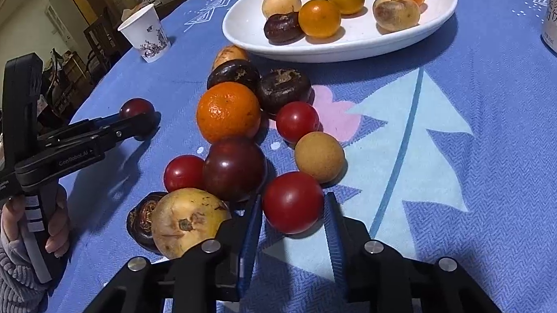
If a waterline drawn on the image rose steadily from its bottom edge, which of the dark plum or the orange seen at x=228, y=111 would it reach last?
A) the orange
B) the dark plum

A

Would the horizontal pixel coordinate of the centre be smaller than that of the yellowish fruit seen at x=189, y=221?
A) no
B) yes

A

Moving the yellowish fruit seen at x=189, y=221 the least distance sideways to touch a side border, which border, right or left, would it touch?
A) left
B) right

A

